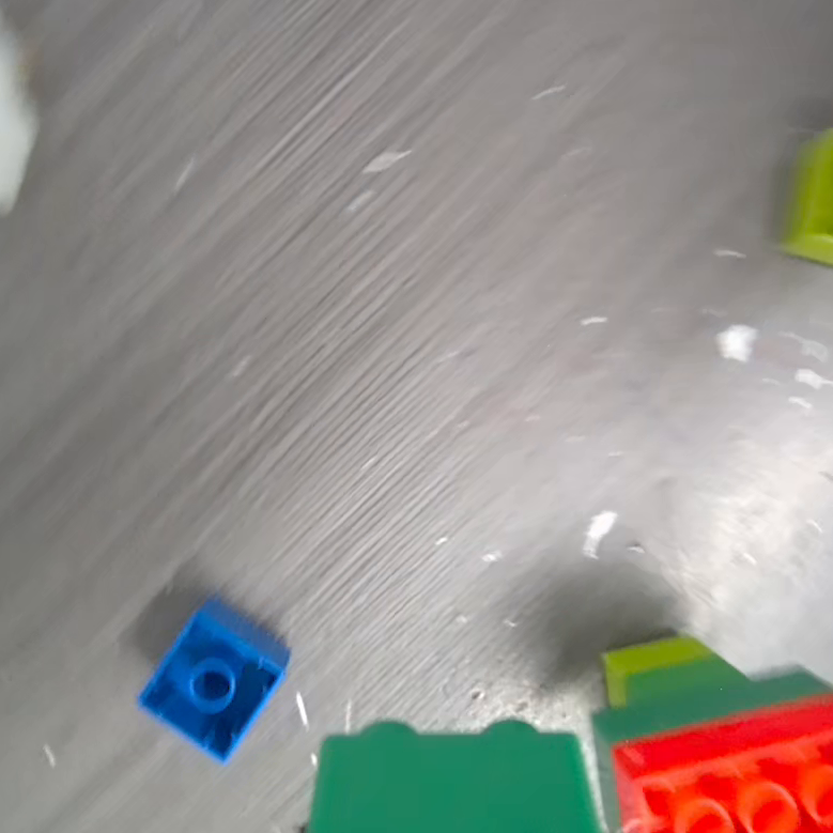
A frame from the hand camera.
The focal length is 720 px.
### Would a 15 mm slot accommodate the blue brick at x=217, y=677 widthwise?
no

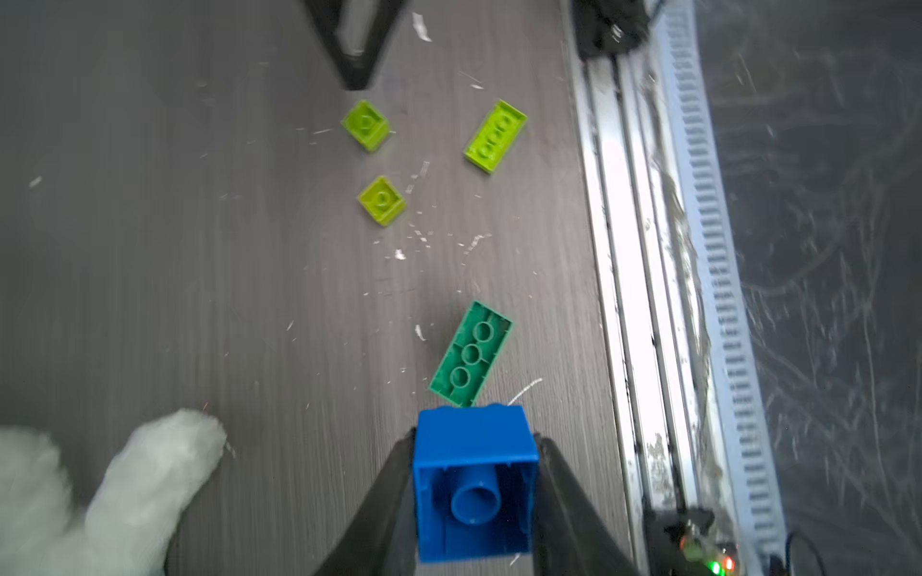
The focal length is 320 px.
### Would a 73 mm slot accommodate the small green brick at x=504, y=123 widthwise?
yes

